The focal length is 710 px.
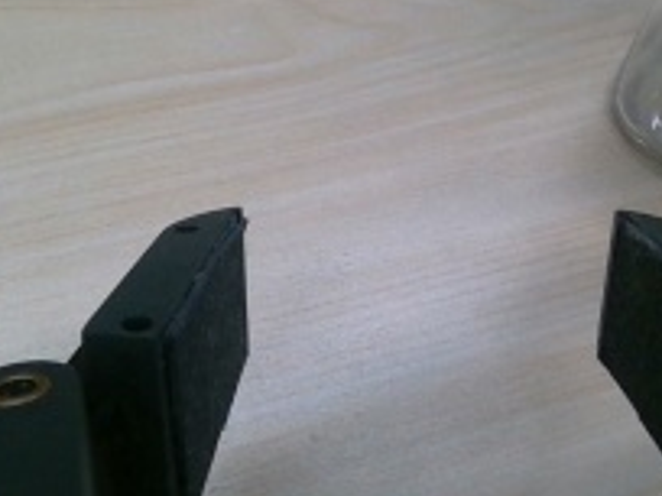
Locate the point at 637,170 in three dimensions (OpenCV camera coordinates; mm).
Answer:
(74, -19, 165)

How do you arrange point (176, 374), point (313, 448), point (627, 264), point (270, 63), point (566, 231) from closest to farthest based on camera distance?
point (176, 374), point (627, 264), point (313, 448), point (566, 231), point (270, 63)

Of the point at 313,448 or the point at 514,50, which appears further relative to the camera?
the point at 514,50

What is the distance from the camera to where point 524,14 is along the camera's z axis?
19.7 cm

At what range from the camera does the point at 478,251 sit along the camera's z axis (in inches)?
5.86

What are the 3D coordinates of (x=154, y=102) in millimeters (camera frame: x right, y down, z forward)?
(-41, -34, 170)

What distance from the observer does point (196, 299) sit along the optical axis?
8.2 centimetres

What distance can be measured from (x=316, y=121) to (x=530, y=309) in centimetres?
6.7

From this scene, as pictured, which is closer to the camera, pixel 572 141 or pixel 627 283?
pixel 627 283

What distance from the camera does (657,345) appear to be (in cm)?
9.0

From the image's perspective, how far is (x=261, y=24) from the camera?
18.9 centimetres

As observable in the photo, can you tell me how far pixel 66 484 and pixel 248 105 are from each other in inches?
4.90

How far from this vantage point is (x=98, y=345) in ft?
0.24

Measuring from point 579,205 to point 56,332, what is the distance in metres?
0.11

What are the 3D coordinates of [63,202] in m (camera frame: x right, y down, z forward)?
(-0.056, -0.009, 0.152)

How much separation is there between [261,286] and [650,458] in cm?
8.0

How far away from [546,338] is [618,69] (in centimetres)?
8.9

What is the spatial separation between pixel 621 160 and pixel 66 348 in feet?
0.42

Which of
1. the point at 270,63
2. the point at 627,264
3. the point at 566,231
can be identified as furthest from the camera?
the point at 270,63

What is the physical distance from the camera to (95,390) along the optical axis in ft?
0.24

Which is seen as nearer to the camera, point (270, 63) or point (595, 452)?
point (595, 452)

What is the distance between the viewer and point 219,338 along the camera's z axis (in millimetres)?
92

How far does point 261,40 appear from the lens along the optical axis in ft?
0.61
